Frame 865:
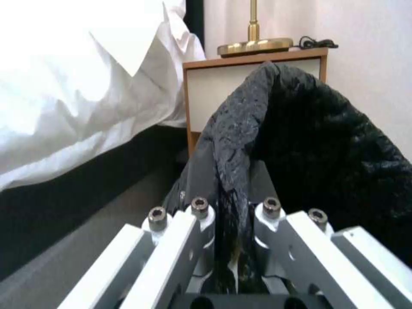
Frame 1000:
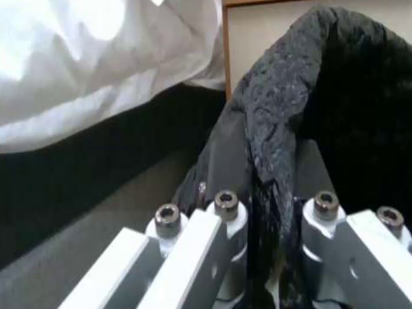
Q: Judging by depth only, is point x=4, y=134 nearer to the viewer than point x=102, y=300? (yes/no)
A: no
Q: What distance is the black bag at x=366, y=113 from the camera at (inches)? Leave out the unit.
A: 7.1
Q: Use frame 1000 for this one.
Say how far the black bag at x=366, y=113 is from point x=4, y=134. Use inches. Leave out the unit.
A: 14.3
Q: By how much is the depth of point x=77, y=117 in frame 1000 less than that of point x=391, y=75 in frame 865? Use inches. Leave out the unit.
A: 9.6
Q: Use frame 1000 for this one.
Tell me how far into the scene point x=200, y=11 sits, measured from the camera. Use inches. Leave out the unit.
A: 19.8
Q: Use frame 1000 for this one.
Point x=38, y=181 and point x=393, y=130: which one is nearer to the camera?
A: point x=393, y=130
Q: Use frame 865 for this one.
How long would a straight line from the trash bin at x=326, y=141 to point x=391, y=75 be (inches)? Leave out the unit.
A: 27.4
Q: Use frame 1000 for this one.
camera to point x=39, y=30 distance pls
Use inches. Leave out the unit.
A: 13.8
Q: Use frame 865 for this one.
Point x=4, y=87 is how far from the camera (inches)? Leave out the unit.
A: 11.7
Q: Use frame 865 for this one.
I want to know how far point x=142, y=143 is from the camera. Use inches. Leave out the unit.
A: 24.1
